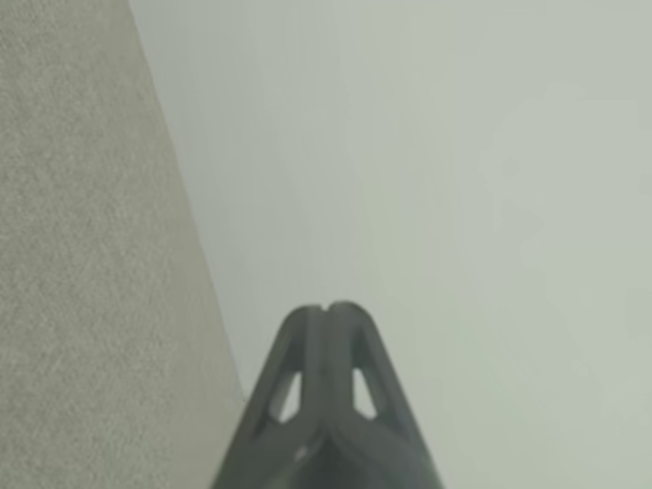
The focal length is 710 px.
camera range to the spot at (34, 364) (millimeters) ... 253
camera range gap the spot at (447, 179) over the spot at (172, 218) (millimeters) ... 258
farther from camera (the spot at (642, 462) vs the spot at (388, 182)) ... spot at (642, 462)
